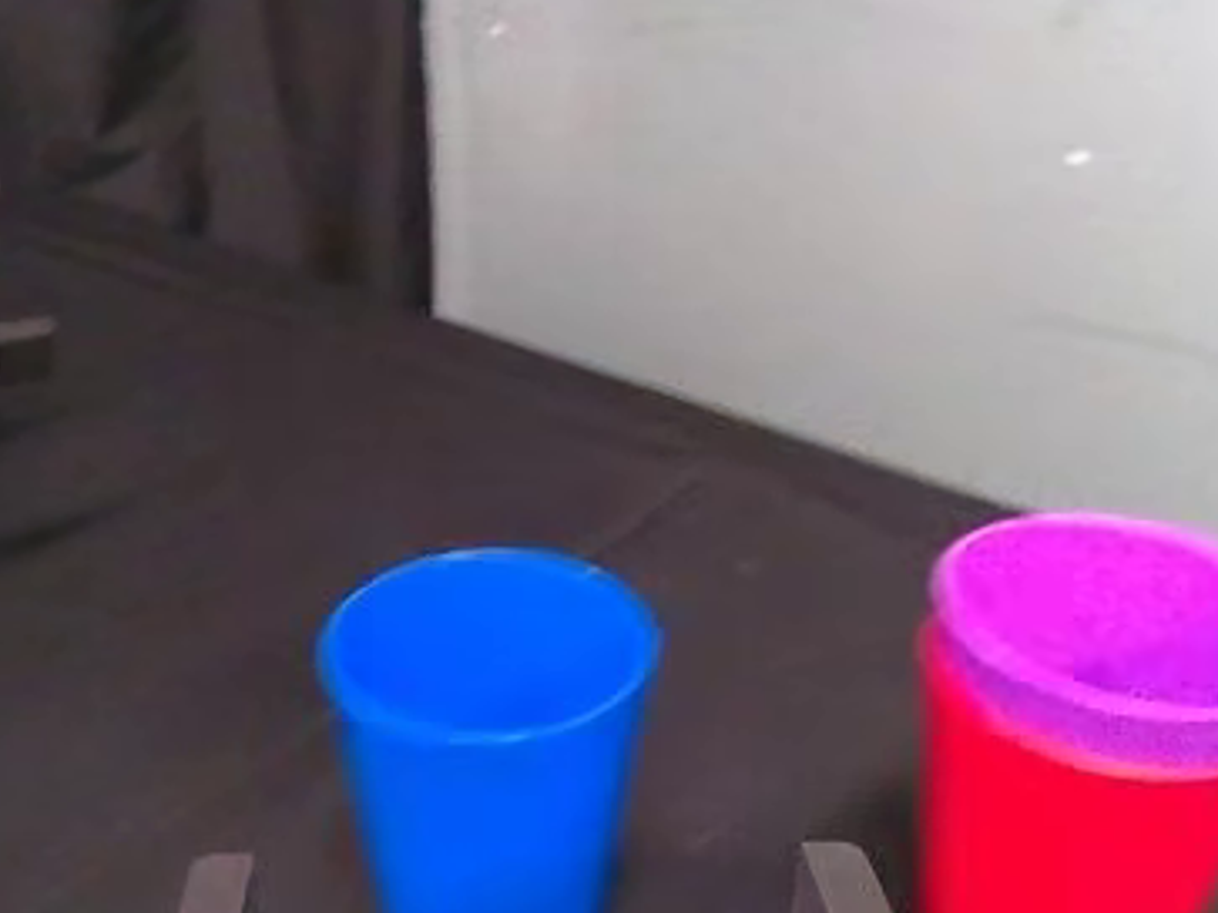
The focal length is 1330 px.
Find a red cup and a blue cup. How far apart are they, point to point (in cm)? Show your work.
Red cup: pixel (1085, 864), depth ≈ 23.1 cm
Blue cup: pixel (488, 773), depth ≈ 23.5 cm
Difference across the image ≈ 10.6 cm
Depth difference = 23.5 − 23.1 = 0.4 cm
Distance = √(difference across the image² + depth difference²) = √(10.6² + 0.4²) = 10.6 cm
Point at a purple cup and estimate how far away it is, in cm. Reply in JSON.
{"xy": [1125, 636], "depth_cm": 26.9}
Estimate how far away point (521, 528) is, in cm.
45.4
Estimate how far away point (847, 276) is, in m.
0.79
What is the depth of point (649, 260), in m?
0.89
